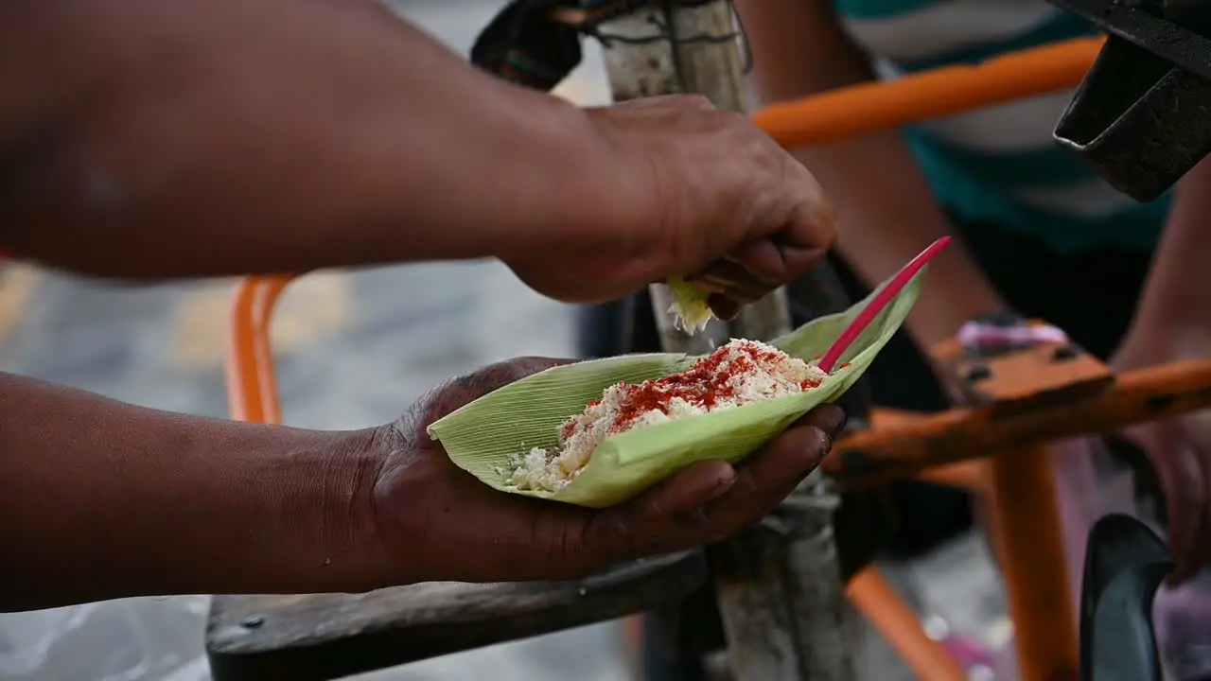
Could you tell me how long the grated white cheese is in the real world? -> It's 12.9 cm long.
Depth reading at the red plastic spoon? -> Somewhere near 77.1 cm.
